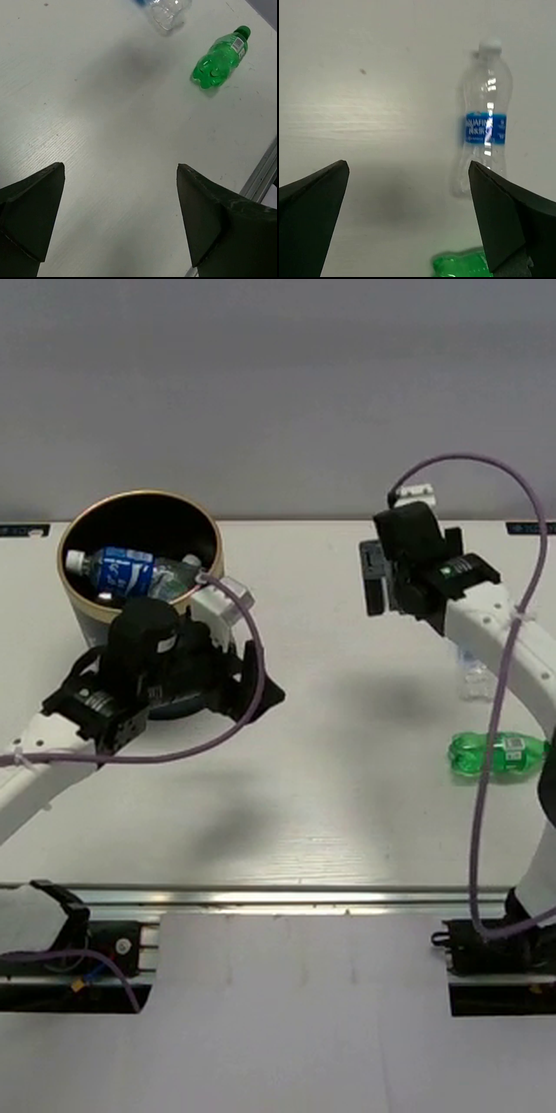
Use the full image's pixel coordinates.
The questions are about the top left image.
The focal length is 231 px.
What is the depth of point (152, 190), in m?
0.37
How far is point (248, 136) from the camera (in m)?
0.45
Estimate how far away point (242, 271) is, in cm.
6.8
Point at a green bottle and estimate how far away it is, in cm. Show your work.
Position in the image: (217, 56)
Edge pixels: (211, 46), (236, 67)
Span in pixels = √((236 - 211)² + (67 - 46)²) = 33 px
Actual span ≈ 6.0 cm
Depth = focal length × actual span / span in pixels = 231 × 6.0 / 33 = 42.0 cm
